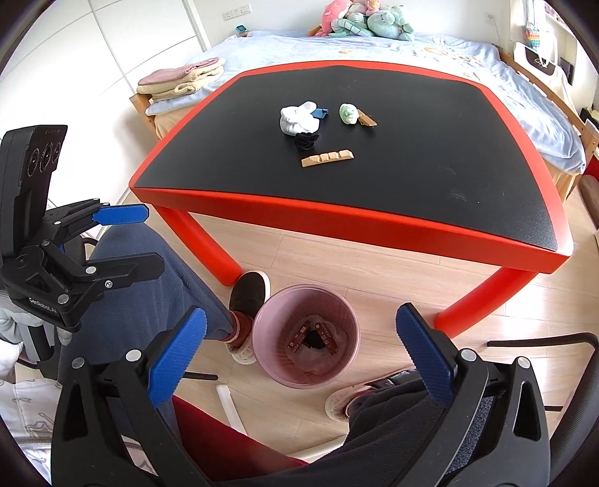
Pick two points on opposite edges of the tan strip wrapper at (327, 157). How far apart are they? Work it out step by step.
Physical size: about 5.9 cm
Opposite edges: (301, 162), (352, 153)
Size in the image = sqrt((352 - 301)^2 + (162 - 153)^2) = 52 px
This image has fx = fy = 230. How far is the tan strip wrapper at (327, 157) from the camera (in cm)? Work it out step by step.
Depth = focal length * physical size / size in the image = 230 * 5.9 / 52 = 26.1 cm
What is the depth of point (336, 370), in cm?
38.2
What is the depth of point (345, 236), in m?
0.239
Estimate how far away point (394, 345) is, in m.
0.542
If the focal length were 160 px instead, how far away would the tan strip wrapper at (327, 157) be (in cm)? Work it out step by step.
Depth = focal length * physical size / size in the image = 160 * 5.9 / 52 = 18.2 cm
